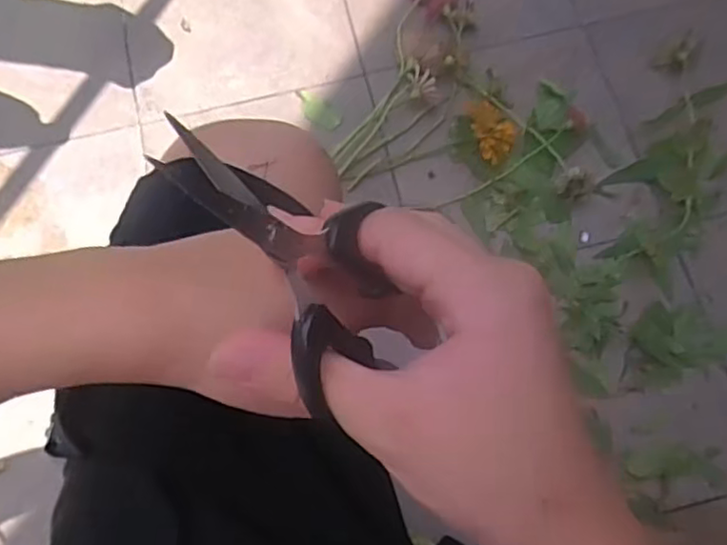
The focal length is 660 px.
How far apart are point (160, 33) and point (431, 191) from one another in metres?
0.453

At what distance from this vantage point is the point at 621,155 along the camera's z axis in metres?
0.876

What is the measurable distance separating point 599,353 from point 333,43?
552 mm

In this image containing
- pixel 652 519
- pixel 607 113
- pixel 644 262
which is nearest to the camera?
pixel 652 519

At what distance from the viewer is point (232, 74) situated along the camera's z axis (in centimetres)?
91.8

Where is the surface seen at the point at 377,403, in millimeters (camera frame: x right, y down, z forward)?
(4, 39, 197)

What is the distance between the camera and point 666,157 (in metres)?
0.846

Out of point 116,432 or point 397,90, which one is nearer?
point 116,432

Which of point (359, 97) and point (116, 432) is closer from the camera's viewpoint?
point (116, 432)

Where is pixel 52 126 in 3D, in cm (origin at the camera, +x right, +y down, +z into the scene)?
(-41.9, -19.7, 88.8)

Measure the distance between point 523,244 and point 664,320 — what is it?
0.188 m

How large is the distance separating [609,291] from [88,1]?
83.5 cm

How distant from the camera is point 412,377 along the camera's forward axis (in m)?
0.198

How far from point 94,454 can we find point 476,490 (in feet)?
0.731

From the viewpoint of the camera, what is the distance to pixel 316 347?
0.193 metres

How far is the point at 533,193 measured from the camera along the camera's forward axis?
33.04 inches

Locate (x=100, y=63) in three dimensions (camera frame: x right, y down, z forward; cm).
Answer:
(-37.1, -29.5, 92.8)

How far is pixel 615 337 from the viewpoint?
2.551ft

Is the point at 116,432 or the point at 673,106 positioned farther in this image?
the point at 673,106

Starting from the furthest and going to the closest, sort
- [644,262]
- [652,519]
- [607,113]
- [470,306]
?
[607,113] → [644,262] → [652,519] → [470,306]

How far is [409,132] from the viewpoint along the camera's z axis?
0.878 metres

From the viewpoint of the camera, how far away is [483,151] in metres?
0.834

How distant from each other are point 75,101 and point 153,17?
0.553ft
